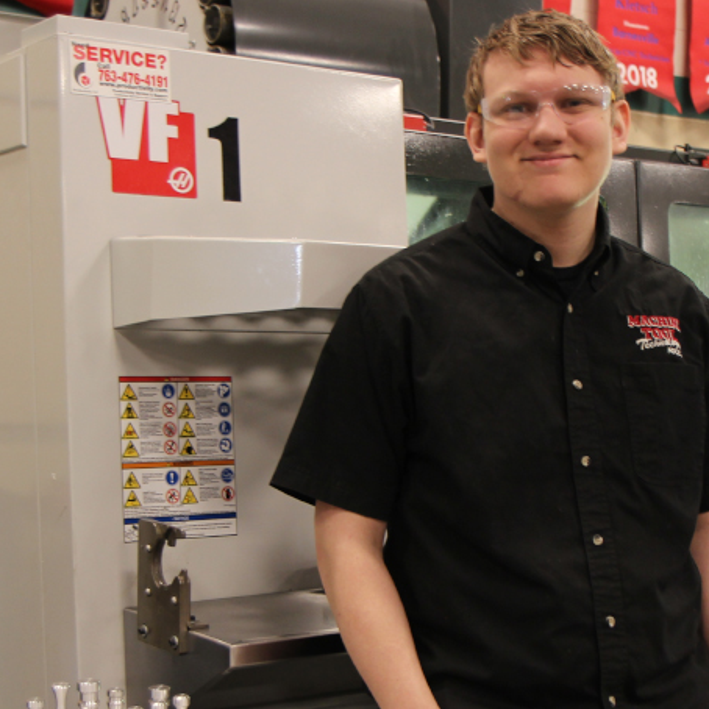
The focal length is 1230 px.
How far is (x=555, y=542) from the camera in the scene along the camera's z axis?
133cm

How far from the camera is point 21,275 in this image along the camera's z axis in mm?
1543

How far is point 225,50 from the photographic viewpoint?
1789mm

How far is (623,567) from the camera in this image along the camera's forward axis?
4.38 feet

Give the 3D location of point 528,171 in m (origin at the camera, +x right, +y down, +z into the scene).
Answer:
(0.19, -0.20, 1.37)

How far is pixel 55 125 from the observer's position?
1449 millimetres

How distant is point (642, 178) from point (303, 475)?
1145mm

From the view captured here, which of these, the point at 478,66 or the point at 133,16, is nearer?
the point at 478,66

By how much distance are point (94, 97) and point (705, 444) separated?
2.76ft

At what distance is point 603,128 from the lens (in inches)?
53.9

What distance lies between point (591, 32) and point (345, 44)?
54 centimetres

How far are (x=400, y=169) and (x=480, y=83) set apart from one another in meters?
0.25

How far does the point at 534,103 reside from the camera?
1366 millimetres

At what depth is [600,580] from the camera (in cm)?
132

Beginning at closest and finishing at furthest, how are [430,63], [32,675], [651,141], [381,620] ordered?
1. [381,620]
2. [32,675]
3. [430,63]
4. [651,141]

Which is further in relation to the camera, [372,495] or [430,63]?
[430,63]

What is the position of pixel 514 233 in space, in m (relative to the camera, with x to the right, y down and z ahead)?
(0.18, -0.14, 1.42)

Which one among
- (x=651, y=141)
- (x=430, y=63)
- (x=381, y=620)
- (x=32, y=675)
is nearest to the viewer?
(x=381, y=620)

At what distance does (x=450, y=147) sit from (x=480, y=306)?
0.63 m

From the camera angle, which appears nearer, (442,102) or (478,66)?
(478,66)

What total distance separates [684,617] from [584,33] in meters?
0.68

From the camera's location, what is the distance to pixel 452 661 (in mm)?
1329

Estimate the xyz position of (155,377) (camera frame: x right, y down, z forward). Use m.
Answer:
(-0.24, 0.03, 1.50)
